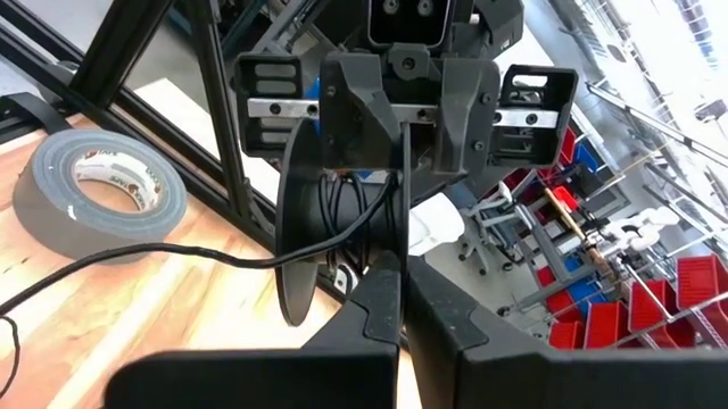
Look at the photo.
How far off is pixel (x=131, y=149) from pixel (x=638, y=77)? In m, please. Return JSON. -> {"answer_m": 5.22}
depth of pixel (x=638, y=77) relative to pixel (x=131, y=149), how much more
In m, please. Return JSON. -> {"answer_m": 3.74}
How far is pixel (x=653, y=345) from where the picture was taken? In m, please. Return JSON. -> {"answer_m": 2.49}
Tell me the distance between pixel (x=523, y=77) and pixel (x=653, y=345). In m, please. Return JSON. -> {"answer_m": 3.14}
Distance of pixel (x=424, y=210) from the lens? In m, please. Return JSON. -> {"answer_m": 1.71}
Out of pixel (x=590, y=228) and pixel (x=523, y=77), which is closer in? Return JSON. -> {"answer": "pixel (x=523, y=77)"}
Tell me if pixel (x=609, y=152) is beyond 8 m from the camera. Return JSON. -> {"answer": false}
